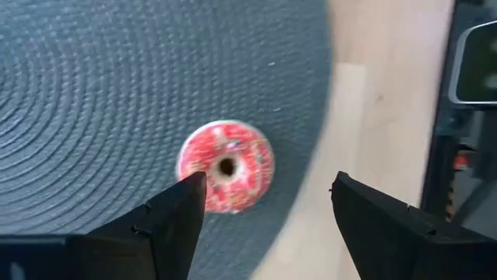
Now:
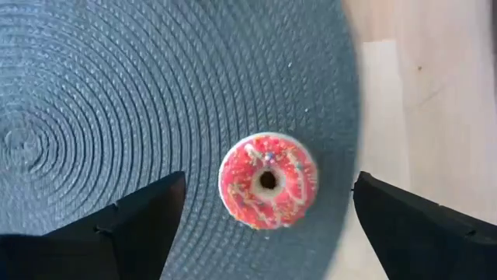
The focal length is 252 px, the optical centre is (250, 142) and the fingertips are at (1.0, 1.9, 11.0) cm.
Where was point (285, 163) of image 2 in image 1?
[247, 153]
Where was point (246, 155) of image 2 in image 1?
[212, 138]
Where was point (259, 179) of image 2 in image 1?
[220, 163]
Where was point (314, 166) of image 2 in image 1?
[272, 161]
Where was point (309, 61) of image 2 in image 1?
[290, 66]
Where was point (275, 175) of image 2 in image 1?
[233, 163]
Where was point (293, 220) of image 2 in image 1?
[242, 208]
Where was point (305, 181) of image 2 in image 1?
[261, 174]
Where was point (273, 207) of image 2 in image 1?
[227, 192]
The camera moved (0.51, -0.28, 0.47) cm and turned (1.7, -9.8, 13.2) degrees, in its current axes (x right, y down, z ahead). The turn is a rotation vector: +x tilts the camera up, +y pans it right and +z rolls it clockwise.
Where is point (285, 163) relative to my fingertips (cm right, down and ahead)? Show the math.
Match in image 1: (247, 153)
Lens distortion: small
Corrected for the turn = (247, 153) rotated by (-1.7, 9.8, -13.2) degrees = (294, 156)
Disparity in x = 294 - 285 = 9 px, too small to triangulate
Depth ≈ 11.6 cm
Right of the camera = (x - centre x) · depth / focal length = (285 - 250) · 11.6 / 252 = 1.6 cm
Down from the camera = (y - centre y) · depth / focal length = (163 - 142) · 11.6 / 252 = 1.0 cm
From the fingertips = (right, down, depth) - fingertips = (1.6, 1.0, 11.6) - (1.0, 1.9, 11.0) = (0.6, -0.9, 0.6) cm
Between the fingers? maybe
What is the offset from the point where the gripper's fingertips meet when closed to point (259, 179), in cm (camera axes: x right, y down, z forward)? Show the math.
Match in image 1: (220, 163)
Lens distortion: small
Corrected for the turn = (220, 163) rotated by (-1.7, 9.8, -13.2) degrees = (269, 172)
Disparity in x = 269 - 259 = 10 px
Pixels from centre = 269 - 250 = 19 px
Depth = (focal length · move right - pixels from centre · move ahead) / disparity = (252 · 0.51 - 19 · 0.47) / 10 = (128.52 - 8.93) / 10 = 119.59 / 10 = 12.0 cm
Right of the camera = (x - centre x) · depth / focal length = (259 - 250) · 12.0 / 252 = 0.4 cm
Down from the camera = (y - centre y) · depth / focal length = (179 - 142) · 12.0 / 252 = 1.8 cm
From the fingertips = (right, down, depth) - fingertips = (0.4, 1.8, 12.0) - (1.0, 1.9, 11.0) = (-0.6, -0.1, 1.0) cm
Between the fingers? maybe
